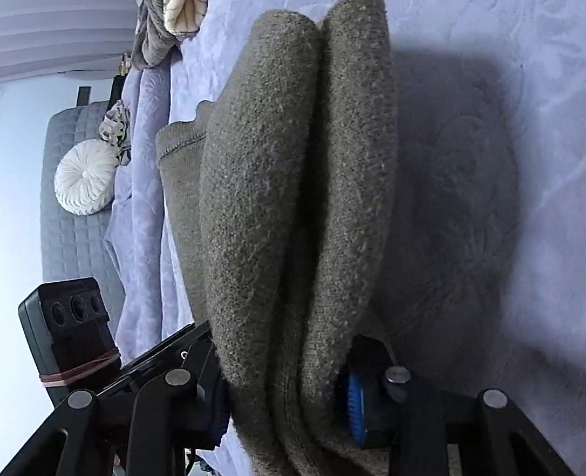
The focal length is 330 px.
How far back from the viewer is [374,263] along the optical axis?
79mm

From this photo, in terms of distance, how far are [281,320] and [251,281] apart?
0.016 metres

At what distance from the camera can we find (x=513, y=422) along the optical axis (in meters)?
0.058

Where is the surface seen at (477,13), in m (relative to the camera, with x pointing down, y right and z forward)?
(-0.090, 0.075, 0.096)

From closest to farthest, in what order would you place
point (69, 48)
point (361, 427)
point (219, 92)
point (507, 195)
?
point (361, 427)
point (507, 195)
point (219, 92)
point (69, 48)

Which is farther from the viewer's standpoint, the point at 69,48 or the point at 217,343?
the point at 69,48

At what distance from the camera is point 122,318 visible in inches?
41.21

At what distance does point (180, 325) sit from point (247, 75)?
2.132ft

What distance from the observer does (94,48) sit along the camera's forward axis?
1.625 meters

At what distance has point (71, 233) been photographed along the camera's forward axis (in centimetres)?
132.0

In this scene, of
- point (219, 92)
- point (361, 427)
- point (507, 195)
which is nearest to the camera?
point (361, 427)

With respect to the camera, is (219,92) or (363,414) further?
(219,92)

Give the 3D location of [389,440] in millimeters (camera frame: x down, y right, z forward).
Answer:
(49, 24, 68)

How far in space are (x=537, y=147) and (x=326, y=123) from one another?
7.9 centimetres

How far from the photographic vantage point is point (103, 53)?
1700mm

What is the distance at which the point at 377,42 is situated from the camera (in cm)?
7.0

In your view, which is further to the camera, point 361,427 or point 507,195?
point 507,195

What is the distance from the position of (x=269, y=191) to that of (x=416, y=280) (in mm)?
95

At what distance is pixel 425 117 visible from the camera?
5.05 inches

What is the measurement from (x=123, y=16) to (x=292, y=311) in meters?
2.154

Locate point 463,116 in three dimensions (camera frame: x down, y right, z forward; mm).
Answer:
(-47, 67, 112)

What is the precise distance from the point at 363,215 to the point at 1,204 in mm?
2147

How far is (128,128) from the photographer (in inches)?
46.91
